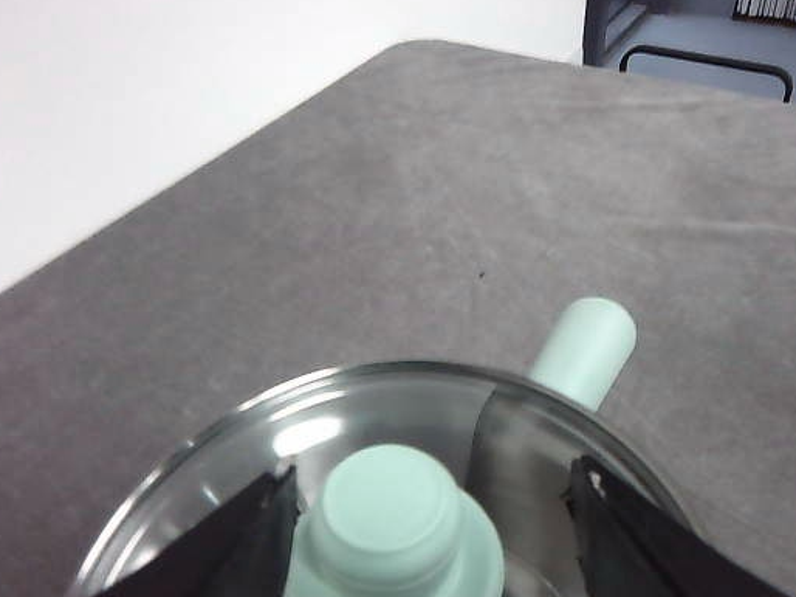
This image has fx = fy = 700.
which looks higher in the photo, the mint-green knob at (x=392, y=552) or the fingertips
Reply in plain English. In the photo, the fingertips appear higher than the mint-green knob at (x=392, y=552).
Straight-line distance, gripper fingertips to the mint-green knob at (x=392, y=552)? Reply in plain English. The straight-line distance between the gripper tips and the mint-green knob at (x=392, y=552) is 2.2 centimeters.
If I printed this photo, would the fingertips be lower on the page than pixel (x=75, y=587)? No.
